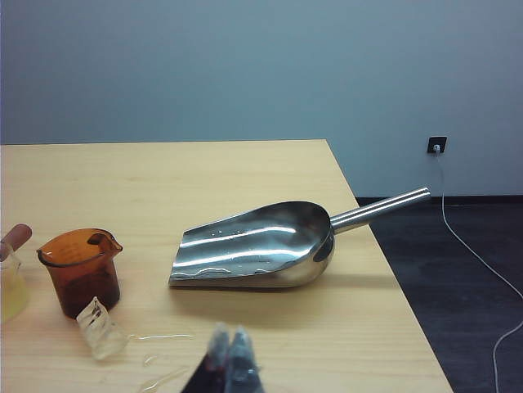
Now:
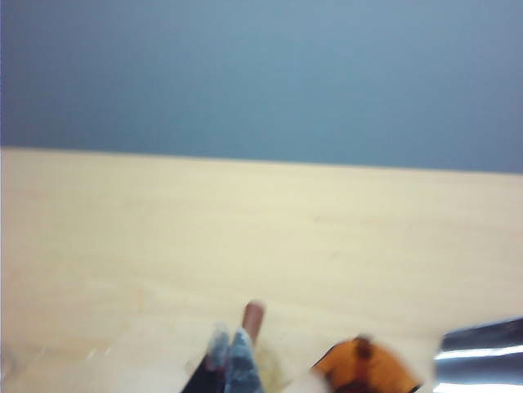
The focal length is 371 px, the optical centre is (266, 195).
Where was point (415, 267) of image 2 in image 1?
[202, 202]
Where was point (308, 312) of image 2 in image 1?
hidden
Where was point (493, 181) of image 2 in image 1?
[298, 144]
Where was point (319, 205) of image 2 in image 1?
[141, 169]
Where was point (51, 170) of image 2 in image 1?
out of view
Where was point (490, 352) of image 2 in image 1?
[218, 238]
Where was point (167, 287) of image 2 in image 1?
out of view
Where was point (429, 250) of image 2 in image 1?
[219, 191]
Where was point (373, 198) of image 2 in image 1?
[192, 161]
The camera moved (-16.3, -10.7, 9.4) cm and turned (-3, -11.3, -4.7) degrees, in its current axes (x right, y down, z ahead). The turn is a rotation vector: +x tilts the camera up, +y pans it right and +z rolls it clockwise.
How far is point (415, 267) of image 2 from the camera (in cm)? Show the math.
Match in image 1: (202, 202)
Lens distortion: small
With the camera's turn undone = (202, 202) rotated by (3, 11.3, 4.7) degrees = (276, 180)
Disparity in x = 276 - 415 = -139 px
Pixels from centre = 276 - 266 = 10 px
Depth = (focal length × move right - pixels from centre × move ahead) / disparity = (371 × (-16.3) - 10 × 9.4) / (-139) = (-6047.3 - 94) / (-139) = -6141.3 / (-139) = 44.2 cm
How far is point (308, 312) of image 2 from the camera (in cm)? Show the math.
Match in image 1: hidden, so can't triangulate
Estimated depth ≈ 38.5 cm
